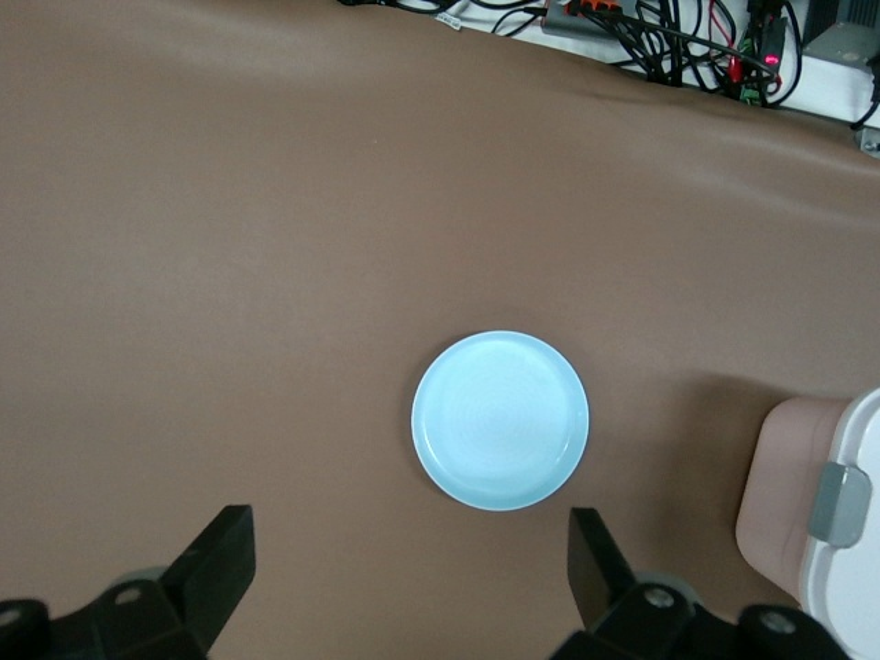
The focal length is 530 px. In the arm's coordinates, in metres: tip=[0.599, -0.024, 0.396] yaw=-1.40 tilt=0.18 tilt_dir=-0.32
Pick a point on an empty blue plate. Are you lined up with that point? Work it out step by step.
Empty blue plate: at (501, 420)
Going straight down, the gripper lands at: (403, 421)
Offset right in the image ≈ 0.104 m
Offset up in the image ≈ 0.000 m
Image right, in the arm's axes = (cos(yaw), sin(yaw)) = (cos(-1.40), sin(-1.40)) = (0.170, -0.985)
Image up, in the arm's axes = (-sin(yaw), cos(yaw)) = (0.985, 0.170)
Move = offset right × image right + offset up × image up = 0.104 × (0.170, -0.985) + 0.000 × (0.985, 0.170) = (0.018, -0.102) m
New position = tip + move = (0.599, -0.024) + (0.018, -0.102) = (0.617, -0.126) m
Distance to move = √(0.018² + (-0.102)²) = 0.104 m
Lined up (within 0.02 m)? 0.104 ≥ 0.02, so no
